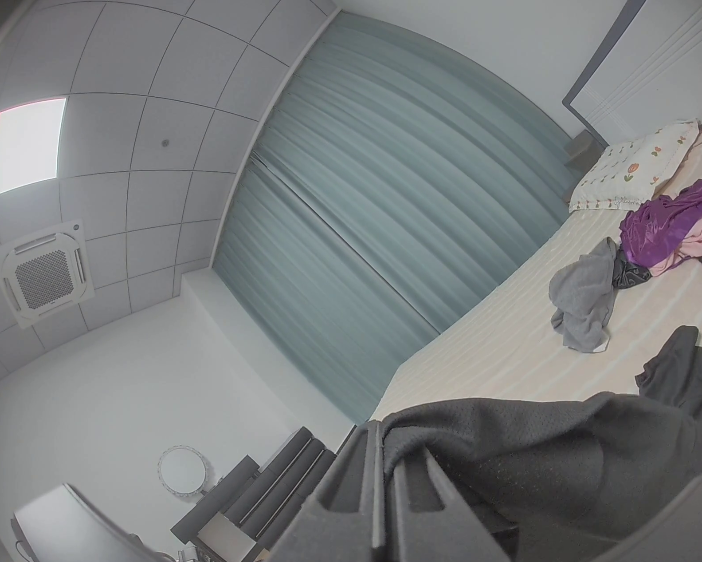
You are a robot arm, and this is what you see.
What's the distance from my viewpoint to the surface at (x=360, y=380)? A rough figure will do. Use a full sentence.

The surface at (x=360, y=380) has a depth from the camera of 2.2 meters.

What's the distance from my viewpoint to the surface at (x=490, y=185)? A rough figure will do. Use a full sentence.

The surface at (x=490, y=185) has a depth from the camera of 1.3 meters.

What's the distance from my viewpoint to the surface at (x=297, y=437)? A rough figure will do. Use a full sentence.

The surface at (x=297, y=437) has a depth from the camera of 2.1 meters.

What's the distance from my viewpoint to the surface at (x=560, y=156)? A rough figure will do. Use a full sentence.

The surface at (x=560, y=156) has a depth from the camera of 1.0 meters.

